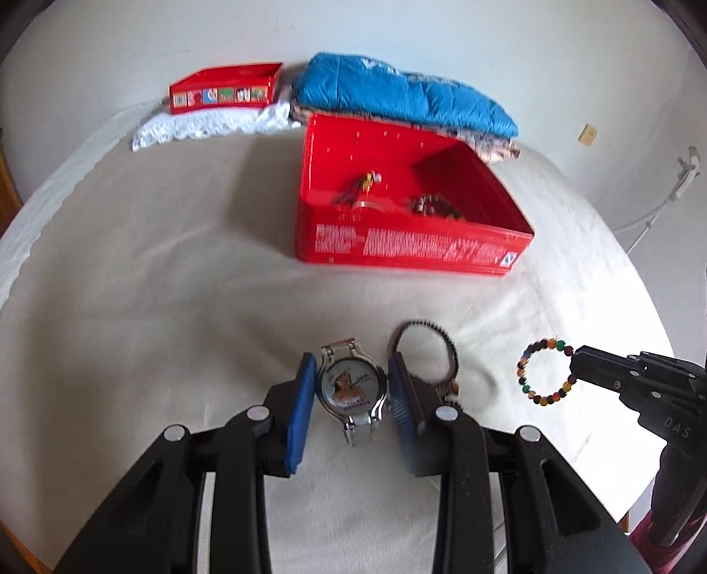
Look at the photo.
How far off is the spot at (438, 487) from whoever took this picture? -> Approx. 6.3 inches
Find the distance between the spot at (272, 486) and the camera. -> Approx. 5.7 inches
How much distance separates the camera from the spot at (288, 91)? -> Approx. 19.7 inches
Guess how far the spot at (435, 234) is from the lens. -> Approx. 9.5 inches
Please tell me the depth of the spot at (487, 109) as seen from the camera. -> Approx. 18.6 inches
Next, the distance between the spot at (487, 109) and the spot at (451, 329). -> Approx. 20.5 inches
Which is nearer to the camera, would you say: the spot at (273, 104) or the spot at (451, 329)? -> The spot at (451, 329)
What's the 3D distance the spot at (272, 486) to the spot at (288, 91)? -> Approx. 26.5 inches
